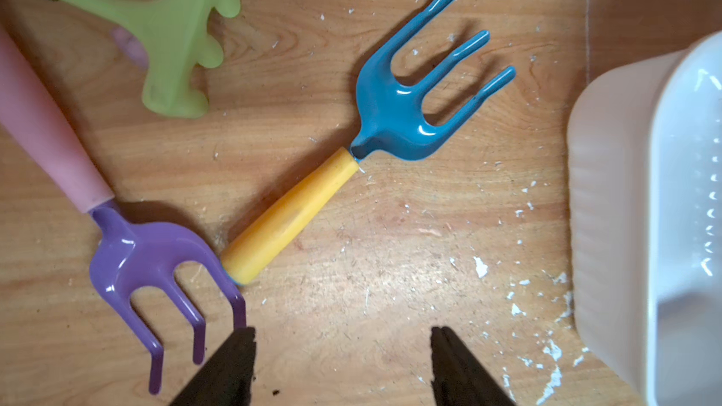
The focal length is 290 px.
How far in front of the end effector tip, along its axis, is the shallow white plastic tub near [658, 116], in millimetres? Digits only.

88

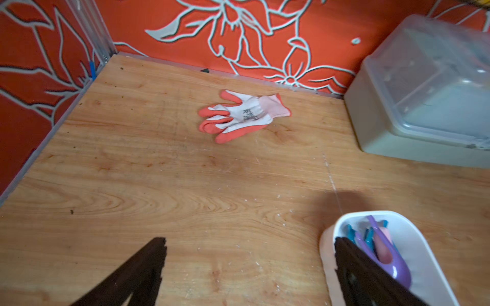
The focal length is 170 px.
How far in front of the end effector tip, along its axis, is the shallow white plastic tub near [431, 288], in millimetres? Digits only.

77

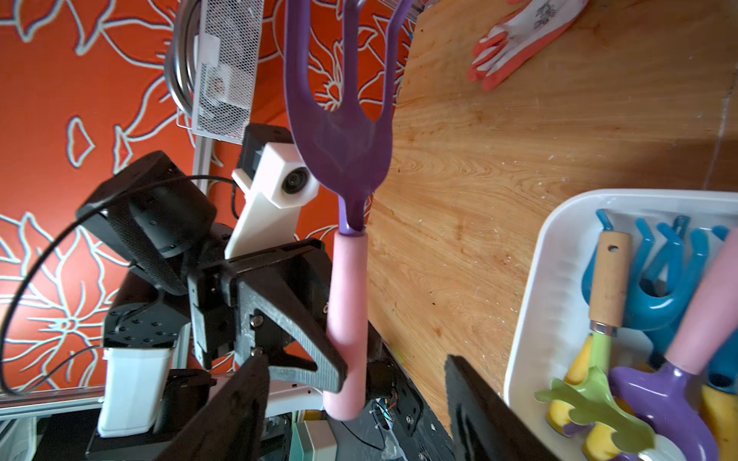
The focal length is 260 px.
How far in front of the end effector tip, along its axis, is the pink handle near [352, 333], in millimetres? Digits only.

42

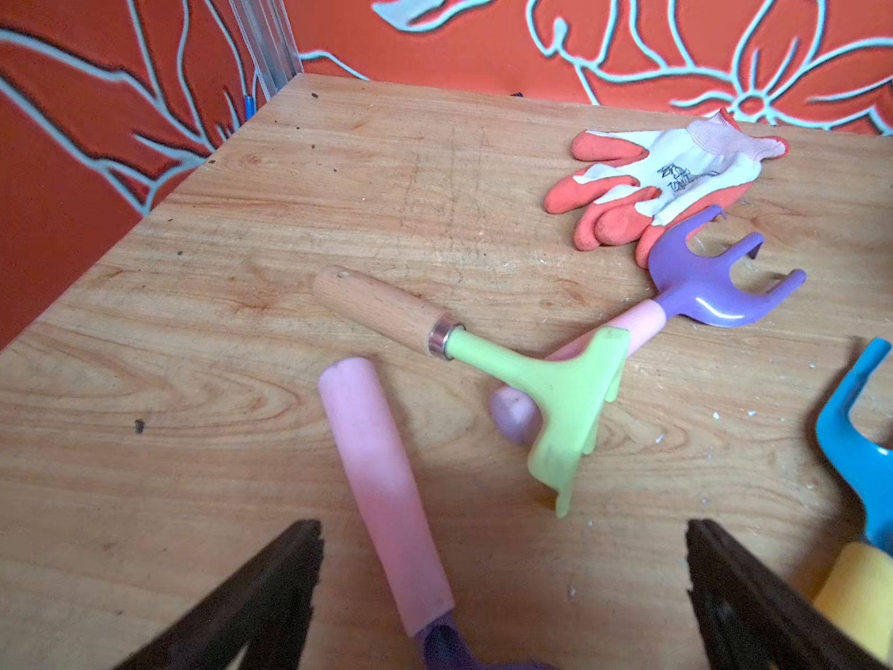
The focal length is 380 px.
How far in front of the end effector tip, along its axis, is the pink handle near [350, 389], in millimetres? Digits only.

67

